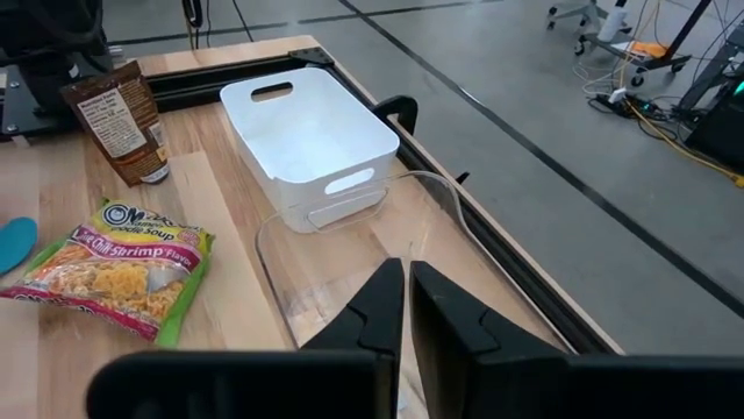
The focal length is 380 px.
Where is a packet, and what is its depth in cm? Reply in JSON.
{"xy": [122, 269], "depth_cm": 30.5}
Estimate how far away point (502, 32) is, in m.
3.266
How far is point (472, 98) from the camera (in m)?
2.441
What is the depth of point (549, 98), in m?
2.522
